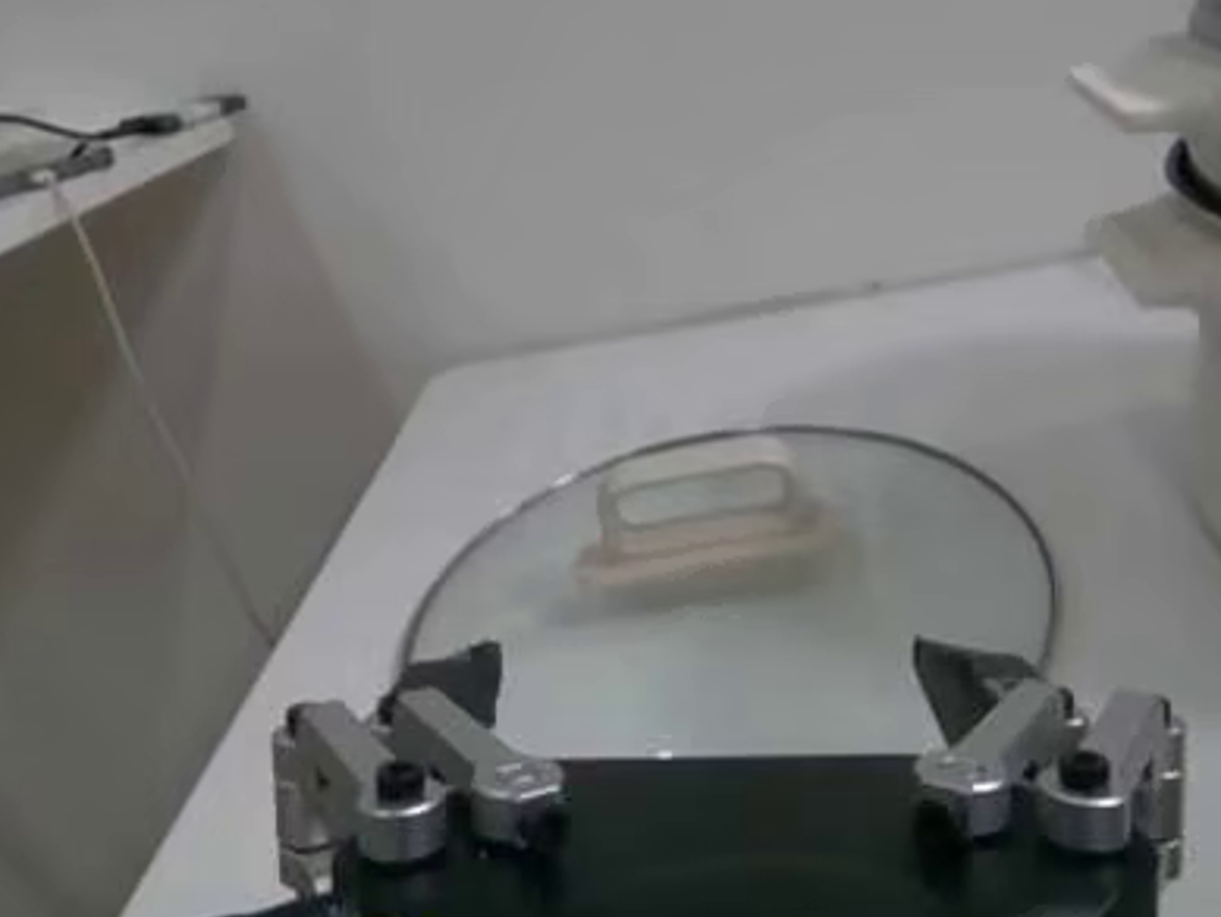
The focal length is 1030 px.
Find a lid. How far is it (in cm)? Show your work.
Location: (704, 595)
Opposite edges: (427, 595), (1052, 587)
Size in the image = √((1052 - 427)² + (595 - 587)²) = 625 px
Physical size ≈ 28.5 cm
Distance = focal length · physical size / size in the image = 1030 · 28.5 / 625 = 47.0 cm
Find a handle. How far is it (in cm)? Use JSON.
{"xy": [1188, 89], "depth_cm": 31.4}
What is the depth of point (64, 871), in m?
1.07
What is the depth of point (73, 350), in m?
0.81
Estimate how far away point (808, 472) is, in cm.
53.5
